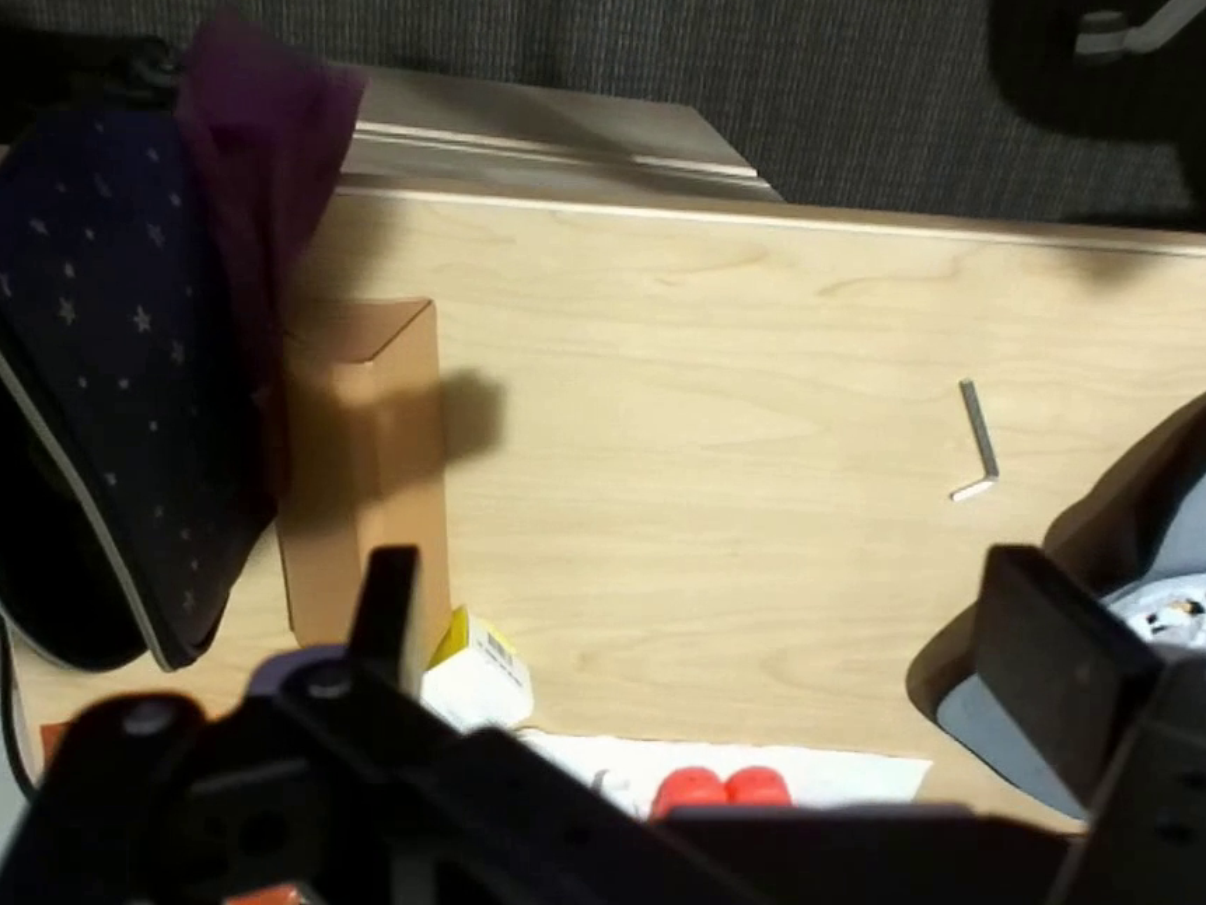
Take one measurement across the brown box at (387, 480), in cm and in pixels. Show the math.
Real size ≈ 6.3 cm
Edges: (290, 484), (441, 478)
Apparent size = √((441 - 290)² + (484 - 478)²) = 151 px
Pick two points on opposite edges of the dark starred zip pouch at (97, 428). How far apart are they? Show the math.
Real size ≈ 16.6 cm
Edges: (30, 132), (148, 650)
Apparent size = √((148 - 30)² + (650 - 132)²) = 531 px
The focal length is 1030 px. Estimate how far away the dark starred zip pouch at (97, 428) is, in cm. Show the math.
Distance from the camera = focal length × real size / apparent size = 1030 × 16.6 / 531 = 32.2 cm
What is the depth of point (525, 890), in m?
0.08
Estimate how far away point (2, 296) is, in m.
0.27
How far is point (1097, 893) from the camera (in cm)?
7.5
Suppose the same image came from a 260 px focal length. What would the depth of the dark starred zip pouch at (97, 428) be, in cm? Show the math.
Distance from the camera = focal length × real size / apparent size = 260 × 16.6 / 531 = 8.1 cm
